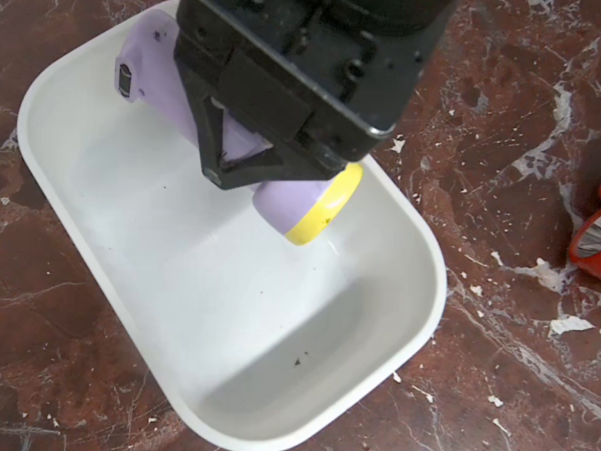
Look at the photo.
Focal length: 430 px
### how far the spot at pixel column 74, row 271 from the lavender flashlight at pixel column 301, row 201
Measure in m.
0.164 m

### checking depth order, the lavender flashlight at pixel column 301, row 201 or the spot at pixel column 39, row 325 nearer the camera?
the lavender flashlight at pixel column 301, row 201

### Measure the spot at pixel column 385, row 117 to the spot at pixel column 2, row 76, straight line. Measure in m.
0.317 m

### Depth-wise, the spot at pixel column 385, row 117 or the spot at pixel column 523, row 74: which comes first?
the spot at pixel column 385, row 117

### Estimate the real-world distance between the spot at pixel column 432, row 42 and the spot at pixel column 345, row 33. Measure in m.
0.030 m

